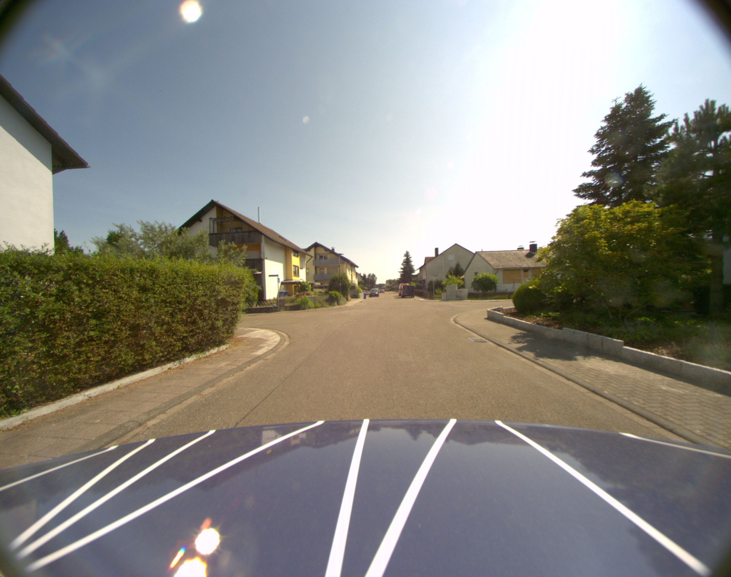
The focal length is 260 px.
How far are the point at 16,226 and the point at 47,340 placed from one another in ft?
26.6

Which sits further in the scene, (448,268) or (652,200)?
(448,268)

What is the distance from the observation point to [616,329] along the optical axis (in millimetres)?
6960

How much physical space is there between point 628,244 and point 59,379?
1159cm

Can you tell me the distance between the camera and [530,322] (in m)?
9.36

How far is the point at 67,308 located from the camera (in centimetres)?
348

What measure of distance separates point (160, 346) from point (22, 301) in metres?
2.19

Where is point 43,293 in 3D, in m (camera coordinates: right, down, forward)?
(-4.09, 0.03, 3.24)

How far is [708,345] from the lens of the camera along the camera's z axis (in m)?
4.86

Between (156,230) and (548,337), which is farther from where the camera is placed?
(156,230)

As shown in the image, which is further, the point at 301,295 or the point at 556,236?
the point at 301,295

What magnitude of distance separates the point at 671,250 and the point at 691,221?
1998mm

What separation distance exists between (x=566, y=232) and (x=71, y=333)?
11.3m

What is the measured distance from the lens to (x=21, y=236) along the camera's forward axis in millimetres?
7788

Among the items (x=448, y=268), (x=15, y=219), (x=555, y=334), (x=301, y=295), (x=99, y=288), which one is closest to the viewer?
(x=99, y=288)

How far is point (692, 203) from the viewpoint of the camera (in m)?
7.11

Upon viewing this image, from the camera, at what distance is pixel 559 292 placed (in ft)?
26.8

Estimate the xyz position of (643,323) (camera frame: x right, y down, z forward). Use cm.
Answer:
(758, 89, 703)

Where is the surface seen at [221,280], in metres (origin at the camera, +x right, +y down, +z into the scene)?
(-3.80, -0.28, 6.71)

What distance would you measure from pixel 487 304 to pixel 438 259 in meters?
34.1

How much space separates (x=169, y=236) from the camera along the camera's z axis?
8080mm

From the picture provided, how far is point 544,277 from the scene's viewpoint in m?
8.37

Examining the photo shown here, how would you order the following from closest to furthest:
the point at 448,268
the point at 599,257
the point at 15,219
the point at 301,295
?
the point at 599,257
the point at 15,219
the point at 301,295
the point at 448,268
